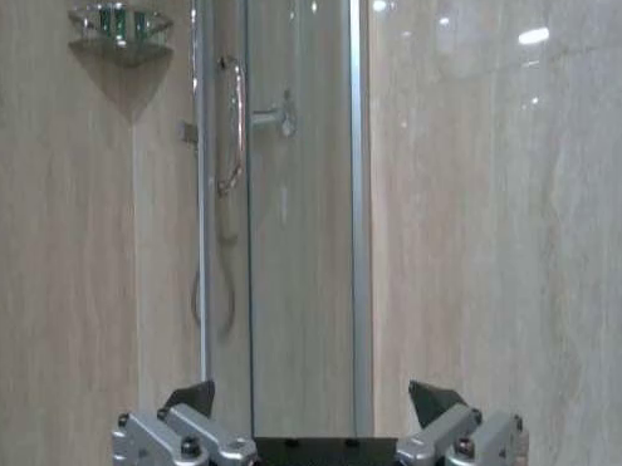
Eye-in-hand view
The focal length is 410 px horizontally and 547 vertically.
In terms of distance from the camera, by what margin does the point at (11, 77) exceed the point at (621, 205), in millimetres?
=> 360 millimetres more distance.
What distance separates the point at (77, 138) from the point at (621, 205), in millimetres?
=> 1378 millimetres
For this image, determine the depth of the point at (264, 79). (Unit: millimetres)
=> Approximately 1129 millimetres.
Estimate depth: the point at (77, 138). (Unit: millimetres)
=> It's 1239 millimetres away.
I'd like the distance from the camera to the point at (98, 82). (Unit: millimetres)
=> Around 1306 millimetres.
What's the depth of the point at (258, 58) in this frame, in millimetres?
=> 1147 millimetres or so.
